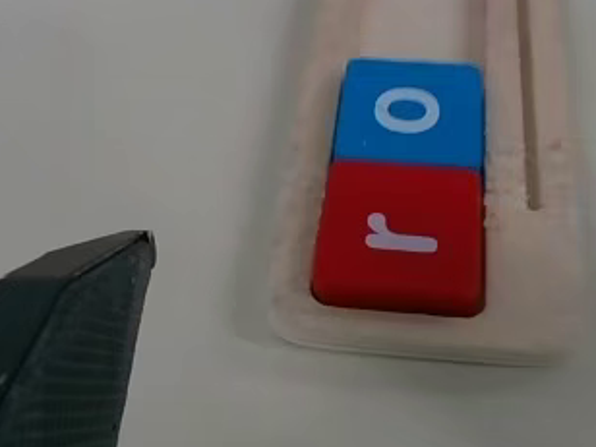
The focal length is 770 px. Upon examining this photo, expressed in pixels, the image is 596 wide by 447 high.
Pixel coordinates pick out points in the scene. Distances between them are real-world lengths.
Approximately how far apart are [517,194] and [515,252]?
1.5 cm

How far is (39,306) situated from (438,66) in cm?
12.4

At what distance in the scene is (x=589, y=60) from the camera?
0.628 feet

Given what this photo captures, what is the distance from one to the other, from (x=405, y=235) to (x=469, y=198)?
0.02 m

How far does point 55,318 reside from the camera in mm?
72

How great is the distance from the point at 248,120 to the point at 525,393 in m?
0.10

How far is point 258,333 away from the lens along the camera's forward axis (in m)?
0.15

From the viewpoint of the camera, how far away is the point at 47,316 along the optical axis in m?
0.07

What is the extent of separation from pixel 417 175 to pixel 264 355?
0.05 meters

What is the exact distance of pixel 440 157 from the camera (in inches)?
6.22

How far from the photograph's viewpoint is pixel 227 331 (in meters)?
0.15

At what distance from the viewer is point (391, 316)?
0.14m

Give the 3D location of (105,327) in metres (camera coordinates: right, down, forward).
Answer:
(-0.021, 0.012, 0.086)

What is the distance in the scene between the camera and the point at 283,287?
0.15m

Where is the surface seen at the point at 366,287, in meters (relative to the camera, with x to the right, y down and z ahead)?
(0.013, 0.012, 0.142)

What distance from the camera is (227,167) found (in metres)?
0.18

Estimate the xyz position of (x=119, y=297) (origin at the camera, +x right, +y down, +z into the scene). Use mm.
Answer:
(-21, 9, 91)
